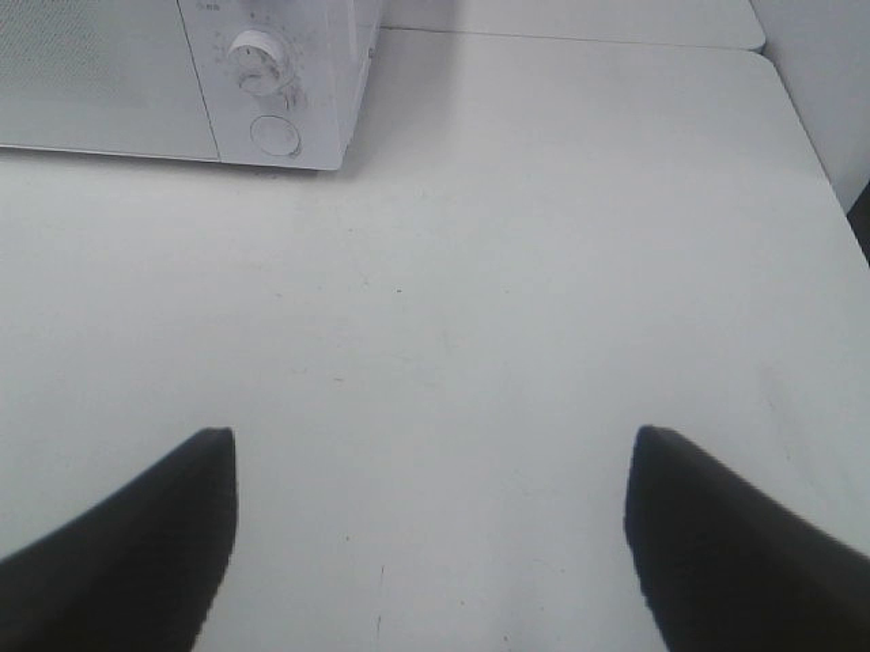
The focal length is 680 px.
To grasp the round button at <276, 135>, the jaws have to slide left.
